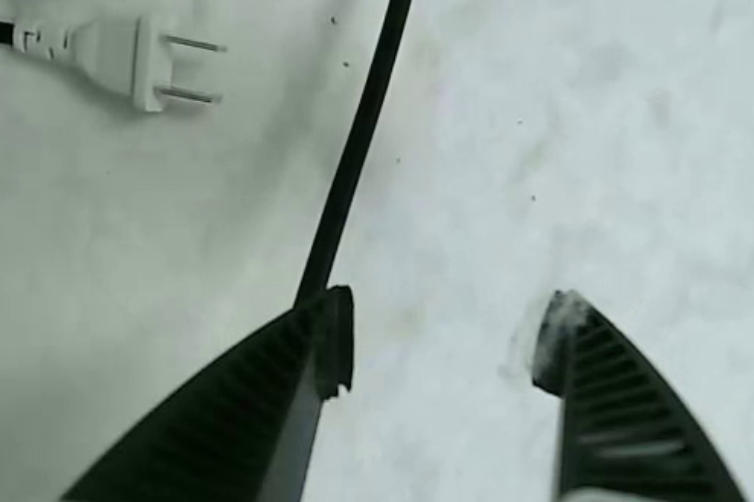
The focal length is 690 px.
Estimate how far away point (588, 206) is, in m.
0.186
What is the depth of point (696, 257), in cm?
18.7
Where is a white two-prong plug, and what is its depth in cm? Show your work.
Pixel: (132, 55)
Edge pixels: (106, 88), (136, 17)
Size in pixels = √((136 − 106)² + (88 − 17)²) = 77 px
Physical size ≈ 2.0 cm
Distance = focal length × physical size ÷ size in pixels = 690 × 2.0 ÷ 77 = 17.9 cm
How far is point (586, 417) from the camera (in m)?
0.097
